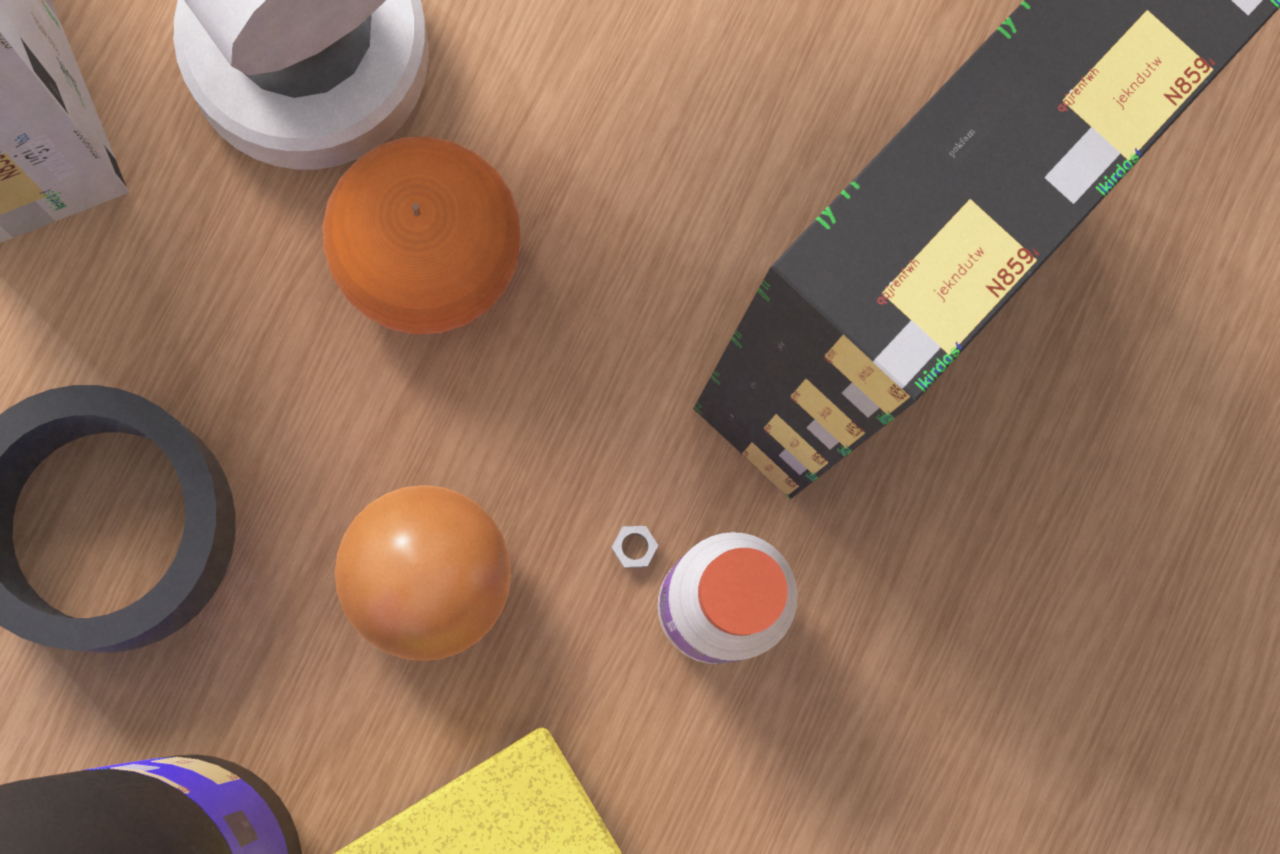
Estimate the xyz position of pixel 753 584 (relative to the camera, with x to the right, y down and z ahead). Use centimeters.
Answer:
(3.9, 5.4, 66.8)

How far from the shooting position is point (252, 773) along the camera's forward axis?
2.480ft

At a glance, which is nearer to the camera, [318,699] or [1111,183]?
[1111,183]

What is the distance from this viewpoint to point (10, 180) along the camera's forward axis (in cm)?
72.1

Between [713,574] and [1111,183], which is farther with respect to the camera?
[713,574]

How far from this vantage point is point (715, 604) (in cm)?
66.7

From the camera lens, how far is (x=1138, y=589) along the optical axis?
788 millimetres

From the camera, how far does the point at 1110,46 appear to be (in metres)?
0.542

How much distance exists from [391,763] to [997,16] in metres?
0.398

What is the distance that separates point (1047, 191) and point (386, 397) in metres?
0.332

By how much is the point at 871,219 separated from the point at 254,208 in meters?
0.342

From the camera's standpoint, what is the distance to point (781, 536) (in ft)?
2.570

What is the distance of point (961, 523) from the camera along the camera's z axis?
31.03 inches

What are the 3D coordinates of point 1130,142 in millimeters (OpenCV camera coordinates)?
(136, -79, 539)

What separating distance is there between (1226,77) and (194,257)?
43.7cm

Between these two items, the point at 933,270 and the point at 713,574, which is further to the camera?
the point at 713,574

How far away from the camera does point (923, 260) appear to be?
0.531 meters
